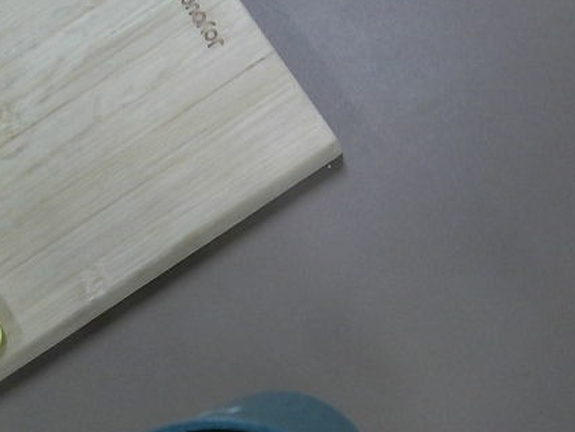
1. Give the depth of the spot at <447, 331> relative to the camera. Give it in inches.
Close to 11.6 in.
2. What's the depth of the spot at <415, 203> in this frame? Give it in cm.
Close to 31.6 cm.
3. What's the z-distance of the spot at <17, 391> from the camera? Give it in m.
Somewhere near 0.338 m.
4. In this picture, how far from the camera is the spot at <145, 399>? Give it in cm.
The spot at <145, 399> sits about 32.1 cm away.
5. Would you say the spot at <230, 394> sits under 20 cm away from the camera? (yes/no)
no
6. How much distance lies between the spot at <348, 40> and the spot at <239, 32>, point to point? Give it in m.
My estimate is 0.059 m.
